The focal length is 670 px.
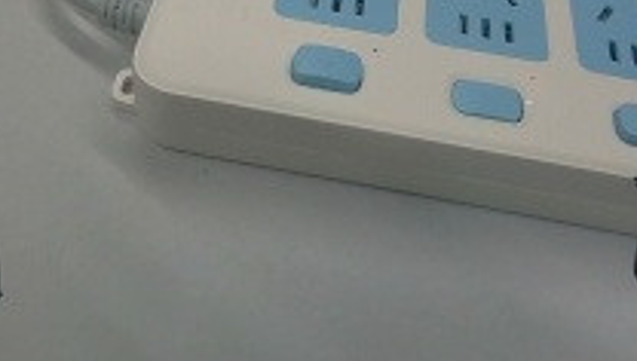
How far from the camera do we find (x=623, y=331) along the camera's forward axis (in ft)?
0.59

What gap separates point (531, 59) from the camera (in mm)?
185

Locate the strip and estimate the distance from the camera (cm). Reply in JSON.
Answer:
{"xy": [436, 68], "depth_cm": 17.9}

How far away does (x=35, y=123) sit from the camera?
185 mm

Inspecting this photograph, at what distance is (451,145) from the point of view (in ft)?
0.55

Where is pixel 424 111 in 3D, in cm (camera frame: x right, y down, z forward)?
(2.6, -1.8, 17.1)

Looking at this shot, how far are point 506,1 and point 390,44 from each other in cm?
4.1

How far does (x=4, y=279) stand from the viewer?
0.534 ft

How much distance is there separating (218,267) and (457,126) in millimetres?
70

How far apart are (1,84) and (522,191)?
0.498 feet

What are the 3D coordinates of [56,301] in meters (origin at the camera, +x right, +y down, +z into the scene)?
(-0.065, 0.030, 0.162)

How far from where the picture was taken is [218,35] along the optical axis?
17.4 cm

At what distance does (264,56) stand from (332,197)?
0.144ft

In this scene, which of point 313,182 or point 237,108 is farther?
point 313,182

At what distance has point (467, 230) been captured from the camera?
0.19m

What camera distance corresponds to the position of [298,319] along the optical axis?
0.17 metres

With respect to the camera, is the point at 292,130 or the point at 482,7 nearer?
the point at 292,130
